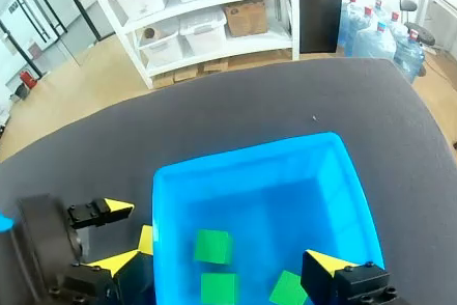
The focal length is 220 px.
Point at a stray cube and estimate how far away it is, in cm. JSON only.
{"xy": [213, 247], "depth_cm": 18.9}
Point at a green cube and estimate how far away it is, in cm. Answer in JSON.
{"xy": [289, 294], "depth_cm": 15.8}
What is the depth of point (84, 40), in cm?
229.5
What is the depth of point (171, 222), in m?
0.19
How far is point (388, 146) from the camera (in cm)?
23.0
